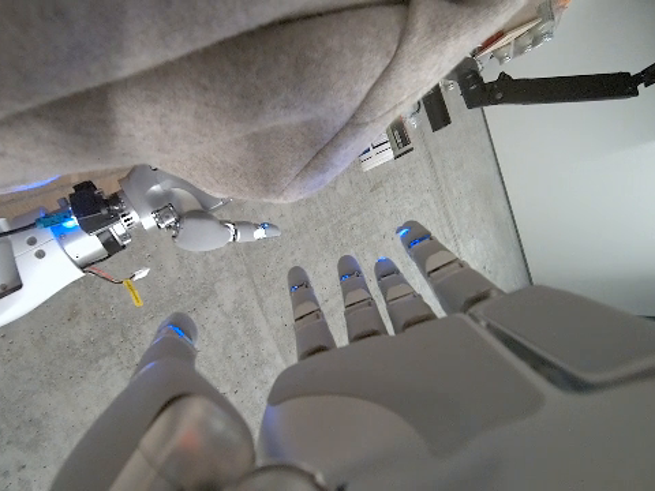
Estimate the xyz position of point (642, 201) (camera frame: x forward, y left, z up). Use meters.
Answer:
(1.773, -1.561, 0.198)

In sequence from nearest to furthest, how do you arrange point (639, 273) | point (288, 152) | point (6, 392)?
point (288, 152) < point (6, 392) < point (639, 273)

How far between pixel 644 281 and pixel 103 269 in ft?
8.22

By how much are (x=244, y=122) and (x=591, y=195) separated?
7.512ft

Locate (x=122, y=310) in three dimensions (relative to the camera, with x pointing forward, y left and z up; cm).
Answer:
(64.9, 48.6, -14.0)

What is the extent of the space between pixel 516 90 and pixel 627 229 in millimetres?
1605

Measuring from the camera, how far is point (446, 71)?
172 millimetres

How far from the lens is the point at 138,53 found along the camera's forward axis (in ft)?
0.29

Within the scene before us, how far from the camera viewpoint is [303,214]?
1.05 metres

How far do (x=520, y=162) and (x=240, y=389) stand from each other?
205.9cm

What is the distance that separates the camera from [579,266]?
2.02 m

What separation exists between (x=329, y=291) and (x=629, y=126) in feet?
5.66

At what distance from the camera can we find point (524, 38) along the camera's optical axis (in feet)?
4.47

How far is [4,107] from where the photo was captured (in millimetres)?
81

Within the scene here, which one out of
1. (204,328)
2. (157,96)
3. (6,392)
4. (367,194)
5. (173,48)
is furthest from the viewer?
(367,194)

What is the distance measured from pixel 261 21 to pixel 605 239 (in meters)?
2.37

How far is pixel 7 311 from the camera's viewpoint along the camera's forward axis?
0.23 m

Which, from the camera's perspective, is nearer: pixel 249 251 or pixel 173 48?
pixel 173 48

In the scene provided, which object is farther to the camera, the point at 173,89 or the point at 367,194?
the point at 367,194

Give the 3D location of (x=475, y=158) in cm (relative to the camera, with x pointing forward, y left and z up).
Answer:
(196.7, -86.1, 46.9)

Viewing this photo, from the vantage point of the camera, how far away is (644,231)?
1.80m

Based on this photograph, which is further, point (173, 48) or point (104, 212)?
point (104, 212)

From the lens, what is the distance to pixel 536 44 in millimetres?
1377
